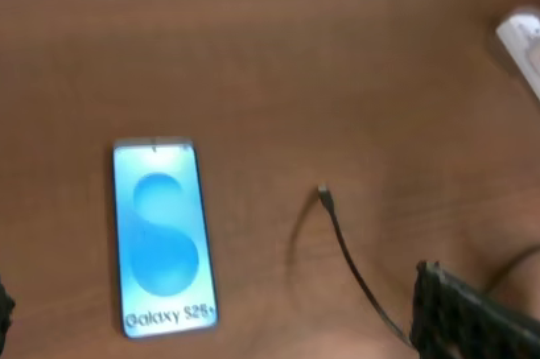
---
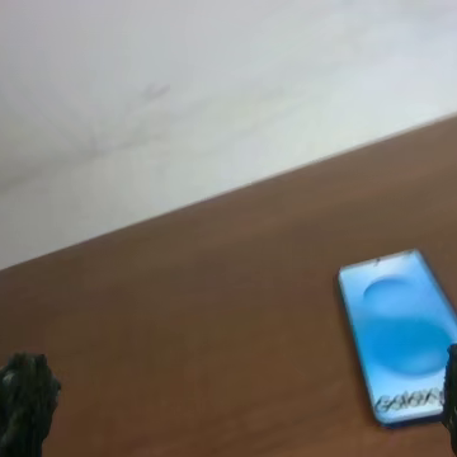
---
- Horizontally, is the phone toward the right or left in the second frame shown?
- Right.
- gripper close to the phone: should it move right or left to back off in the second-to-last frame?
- Right.
